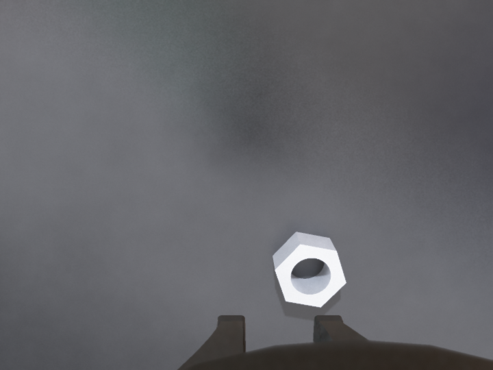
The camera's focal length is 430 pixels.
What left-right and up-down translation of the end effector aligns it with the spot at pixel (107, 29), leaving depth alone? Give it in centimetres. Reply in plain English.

Roughly 7.1 centimeters left and 8.3 centimeters up.

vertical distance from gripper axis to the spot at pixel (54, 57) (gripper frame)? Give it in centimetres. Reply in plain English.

Moving 7.0 centimeters up aligns it.

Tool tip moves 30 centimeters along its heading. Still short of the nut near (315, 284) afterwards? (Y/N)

N.

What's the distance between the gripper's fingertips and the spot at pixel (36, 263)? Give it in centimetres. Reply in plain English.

Close to 17.2 centimeters.

